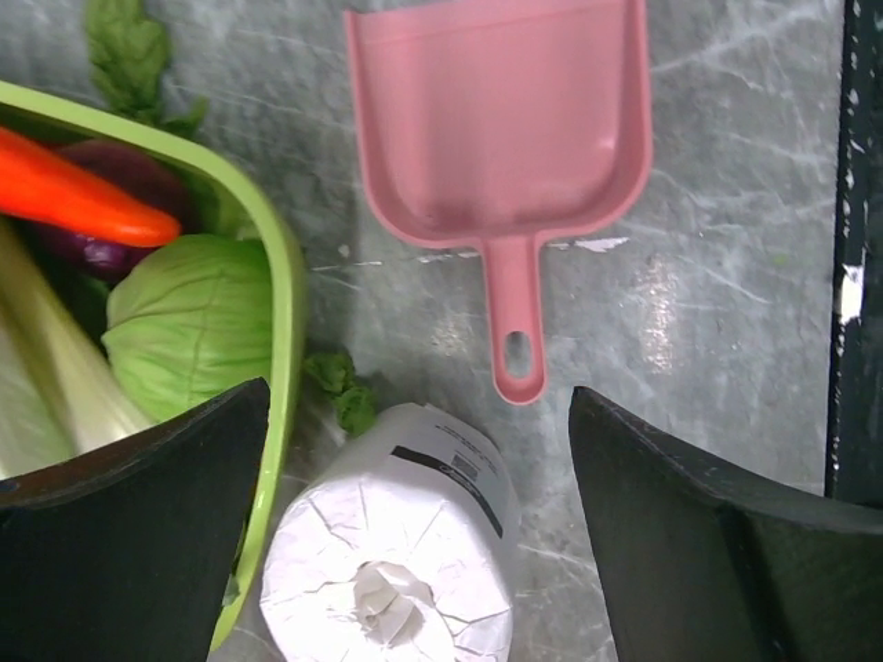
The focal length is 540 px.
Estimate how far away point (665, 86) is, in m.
0.266
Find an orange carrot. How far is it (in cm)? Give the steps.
Position in the image: (44, 189)
Edges: (65, 228), (93, 174)
Size in the image = √((93 - 65)² + (228 - 174)²) = 61 px
Physical size ≈ 2.5 cm
Depth = focal length × physical size / size in the image = 540 × 2.5 / 61 = 22.1 cm
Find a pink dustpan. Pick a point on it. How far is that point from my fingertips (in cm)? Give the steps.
Where the fingertips would meet: at (418, 398), depth ≈ 14.9 cm
Pink dustpan: at (504, 109), depth ≈ 27.8 cm
Ahead = object depth - fingertip depth = 27.8 - 14.9 = 12.9 cm
Right of the fingertips ≈ 3.9 cm
Down from the fingertips ≈ -13.4 cm
Total distance = √(ahead² + right² + down²) = √(12.9² + 3.9² + (-13.4)²) = 19.0 cm
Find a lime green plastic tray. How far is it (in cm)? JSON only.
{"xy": [47, 117], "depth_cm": 23.6}
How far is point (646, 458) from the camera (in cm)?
9.3
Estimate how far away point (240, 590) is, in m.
0.264
